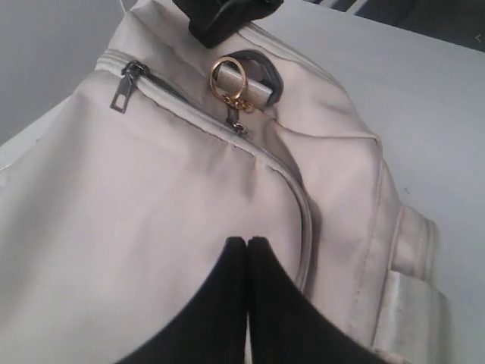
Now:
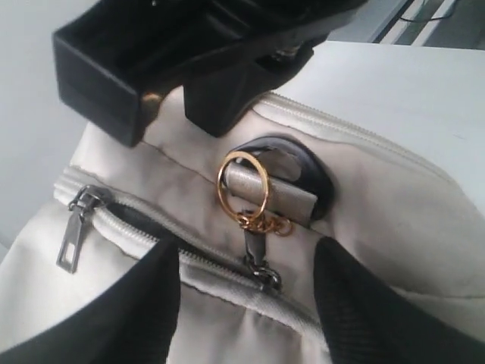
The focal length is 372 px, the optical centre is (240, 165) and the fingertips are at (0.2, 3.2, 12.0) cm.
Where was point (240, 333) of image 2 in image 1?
[224, 154]
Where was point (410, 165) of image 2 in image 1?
[325, 78]
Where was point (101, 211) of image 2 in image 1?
[143, 78]
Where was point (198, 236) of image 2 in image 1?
[199, 105]
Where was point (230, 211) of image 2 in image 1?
[217, 95]
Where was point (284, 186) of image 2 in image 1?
[253, 82]
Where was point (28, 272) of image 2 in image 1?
[86, 112]
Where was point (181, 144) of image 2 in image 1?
[185, 48]
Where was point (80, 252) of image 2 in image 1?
[128, 101]
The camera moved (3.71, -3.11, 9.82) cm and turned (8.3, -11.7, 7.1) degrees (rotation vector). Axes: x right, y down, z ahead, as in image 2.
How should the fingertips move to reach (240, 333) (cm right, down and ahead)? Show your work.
Same point in image 1: (224, 154)
Lens distortion: small
With the camera's turn undone = (224, 154) rotated by (-8.3, 11.7, -7.1) degrees = (303, 206)
Disparity in y = 206 - 333 = -127 px
Pixels from centre = 206 - 165 = 41 px
Depth = (focal length × move down - pixels from centre × move ahead) / disparity = (372 × (-3.11) - 41 × 9.82) / (-127) = (-1156.92 - 402.62) / (-127) = -1559.54 / (-127) = 12.3 cm
Right of the camera = (x - centre x) × depth / focal length = (240 - 240) × 12.3 / 372 = 0.0 cm
Down from the camera = (y - centre y) × depth / focal length = (333 - 165) × 12.3 / 372 = 5.6 cm
Offset = (right, down, depth) - fingertips = (0.0, 5.6, 12.3) - (0.2, 3.2, 12.0) = (-0.2, 2.4, 0.3) cm
Would the fingertips close on that exact spot? no
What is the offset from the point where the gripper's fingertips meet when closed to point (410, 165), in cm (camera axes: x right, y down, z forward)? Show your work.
Same point in image 1: (325, 78)
Lens distortion: small
With the camera's turn undone = (325, 78) rotated by (-8.3, 11.7, -7.1) degrees = (398, 114)
Disparity in y = 114 - 165 = -51 px
Pixels from centre = 114 - 165 = -51 px
Depth = (focal length × move down - pixels from centre × move ahead) / disparity = (372 × (-3.11) - (-51) × 9.82) / (-51) = (-1156.92 - (-500.82)) / (-51) = -656.1 / (-51) = 12.9 cm
Right of the camera = (x - centre x) × depth / focal length = (410 - 240) × 12.9 / 372 = 5.9 cm
Down from the camera = (y - centre y) × depth / focal length = (165 - 165) × 12.9 / 372 = 0.0 cm
Offset = (right, down, depth) - fingertips = (5.9, 0.0, 12.9) - (0.2, 3.2, 12.0) = (5.7, -3.2, 0.9) cm
Would the fingertips close on that exact spot? no
